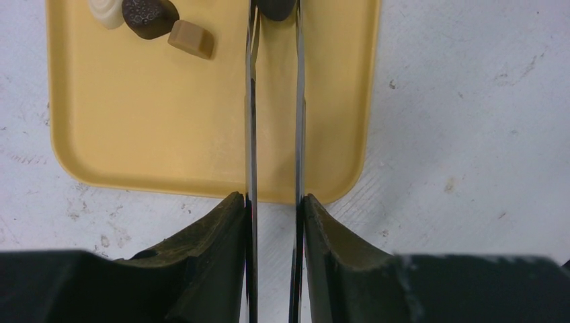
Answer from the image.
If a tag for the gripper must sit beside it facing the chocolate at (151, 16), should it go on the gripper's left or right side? left
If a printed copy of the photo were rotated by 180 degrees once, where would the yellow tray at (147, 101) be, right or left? right
